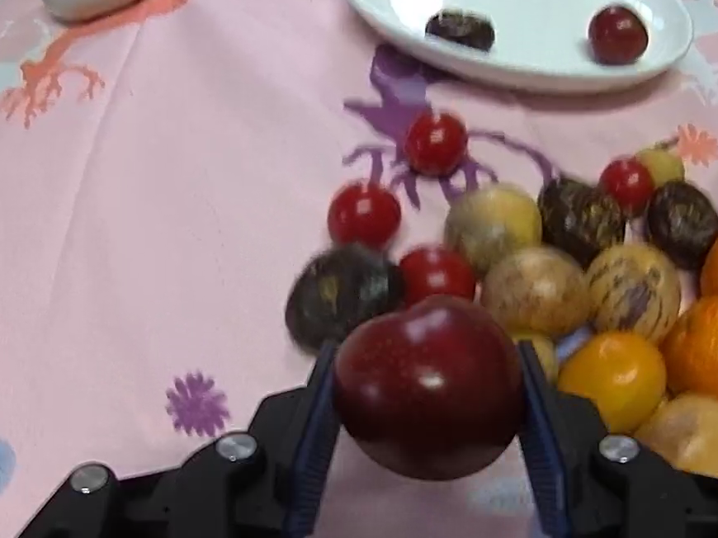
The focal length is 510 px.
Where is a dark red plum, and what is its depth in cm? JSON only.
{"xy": [428, 386], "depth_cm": 9.0}
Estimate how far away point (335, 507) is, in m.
0.152
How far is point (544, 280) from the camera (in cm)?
17.3
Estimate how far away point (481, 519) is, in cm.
15.2
